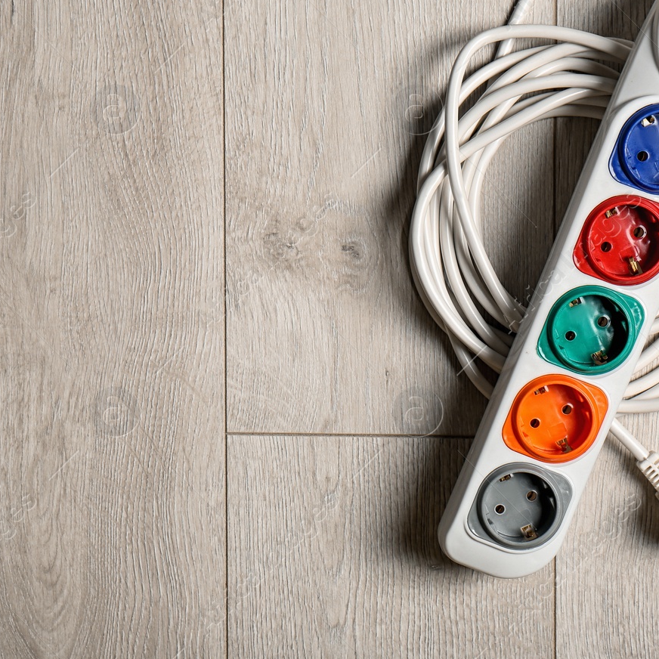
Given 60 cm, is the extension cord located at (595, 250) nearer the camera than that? yes
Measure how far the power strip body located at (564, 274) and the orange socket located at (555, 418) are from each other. about 7.1 cm
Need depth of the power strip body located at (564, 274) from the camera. about 45.2 cm
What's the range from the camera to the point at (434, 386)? about 50.4 cm
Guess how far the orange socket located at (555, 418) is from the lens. about 46.2 cm
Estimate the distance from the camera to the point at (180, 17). about 50.6 cm
